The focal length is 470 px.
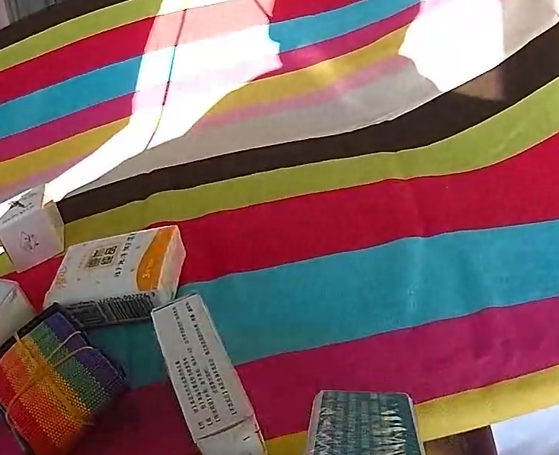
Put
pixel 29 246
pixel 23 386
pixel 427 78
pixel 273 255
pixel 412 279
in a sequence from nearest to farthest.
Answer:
pixel 23 386 → pixel 412 279 → pixel 273 255 → pixel 29 246 → pixel 427 78

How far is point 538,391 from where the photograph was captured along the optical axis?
0.573 feet

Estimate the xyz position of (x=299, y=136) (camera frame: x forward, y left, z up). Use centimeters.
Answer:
(38.4, -1.4, 7.6)

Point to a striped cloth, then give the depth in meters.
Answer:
(370, 222), 0.279 meters

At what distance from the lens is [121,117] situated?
47.2 centimetres

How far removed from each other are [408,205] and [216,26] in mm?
367

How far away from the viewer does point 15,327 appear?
0.733 feet

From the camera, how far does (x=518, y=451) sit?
23.3cm

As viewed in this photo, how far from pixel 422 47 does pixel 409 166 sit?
154mm

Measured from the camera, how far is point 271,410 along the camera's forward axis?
18.7 cm

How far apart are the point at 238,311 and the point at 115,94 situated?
1.197 ft

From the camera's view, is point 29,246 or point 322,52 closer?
point 29,246

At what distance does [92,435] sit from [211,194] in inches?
7.35

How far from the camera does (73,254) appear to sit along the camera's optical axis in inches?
10.09

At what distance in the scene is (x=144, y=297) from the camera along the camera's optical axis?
22.5cm

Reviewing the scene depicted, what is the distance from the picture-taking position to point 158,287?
0.738 ft

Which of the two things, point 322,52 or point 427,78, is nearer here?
point 427,78

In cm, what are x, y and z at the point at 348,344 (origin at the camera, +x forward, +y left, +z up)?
(20.9, -3.1, -5.3)
